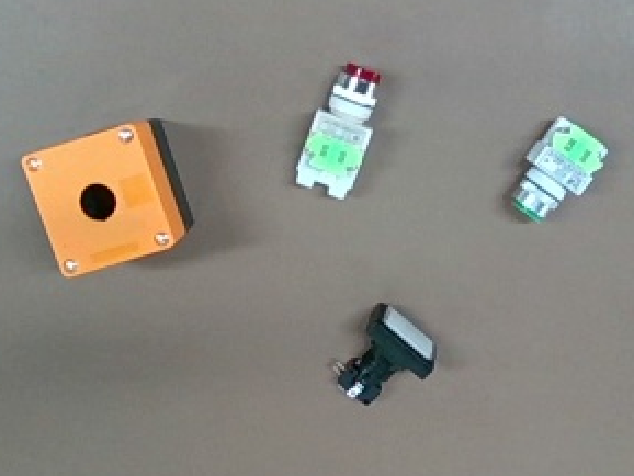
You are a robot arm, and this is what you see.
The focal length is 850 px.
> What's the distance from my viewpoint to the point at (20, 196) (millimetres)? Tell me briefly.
Depth: 580mm.
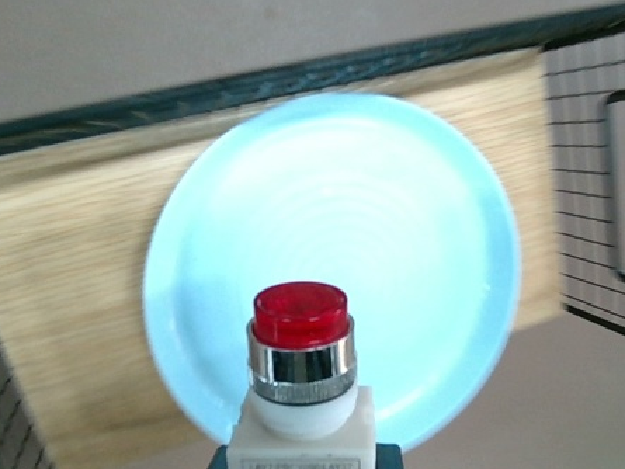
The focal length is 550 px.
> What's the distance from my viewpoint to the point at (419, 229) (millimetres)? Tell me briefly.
Depth: 289mm.
